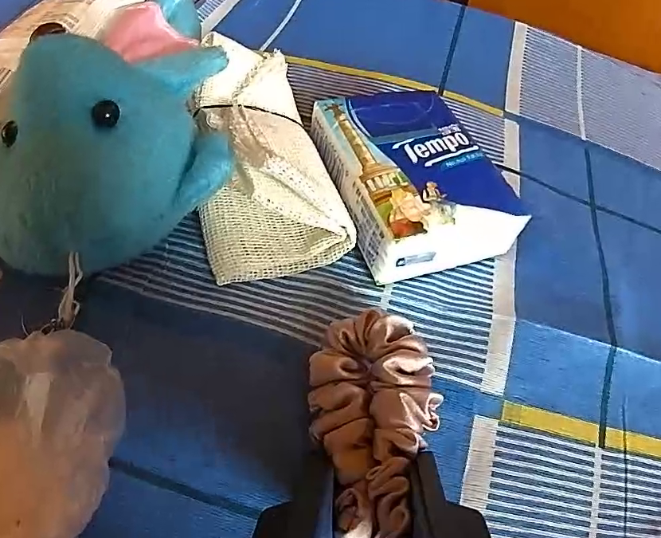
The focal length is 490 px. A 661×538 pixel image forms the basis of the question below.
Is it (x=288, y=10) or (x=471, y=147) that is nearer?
(x=471, y=147)

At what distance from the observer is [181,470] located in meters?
0.117

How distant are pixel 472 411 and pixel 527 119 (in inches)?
6.30

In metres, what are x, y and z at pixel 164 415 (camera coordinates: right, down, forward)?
(-0.046, 0.039, 0.126)

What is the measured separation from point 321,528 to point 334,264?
91 millimetres

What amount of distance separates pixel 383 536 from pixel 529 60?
0.265 meters

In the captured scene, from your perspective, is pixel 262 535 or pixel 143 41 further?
pixel 143 41

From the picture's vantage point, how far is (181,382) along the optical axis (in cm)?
13.2

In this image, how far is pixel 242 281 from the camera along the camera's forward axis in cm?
15.2

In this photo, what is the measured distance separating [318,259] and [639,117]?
0.224m

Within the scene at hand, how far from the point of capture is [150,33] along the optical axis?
0.162 meters

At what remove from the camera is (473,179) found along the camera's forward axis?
156 millimetres

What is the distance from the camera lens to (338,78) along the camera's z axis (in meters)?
0.229

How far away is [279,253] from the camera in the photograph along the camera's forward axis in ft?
0.507

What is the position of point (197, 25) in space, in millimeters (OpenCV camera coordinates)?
(-61, -112, 200)

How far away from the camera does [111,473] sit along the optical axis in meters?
0.114

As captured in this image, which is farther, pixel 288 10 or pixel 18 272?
pixel 288 10
